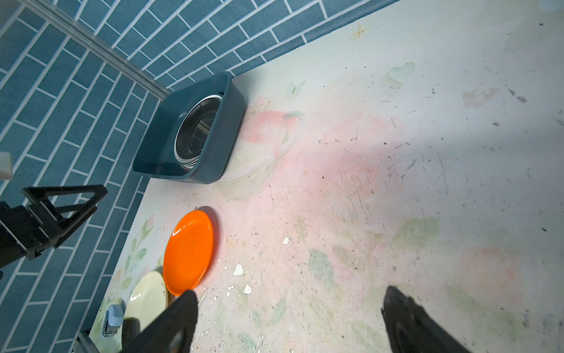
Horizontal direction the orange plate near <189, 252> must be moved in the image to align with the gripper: right.
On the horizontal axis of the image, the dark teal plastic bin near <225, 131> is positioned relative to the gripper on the left.
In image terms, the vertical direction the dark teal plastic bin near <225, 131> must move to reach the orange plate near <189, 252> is down.
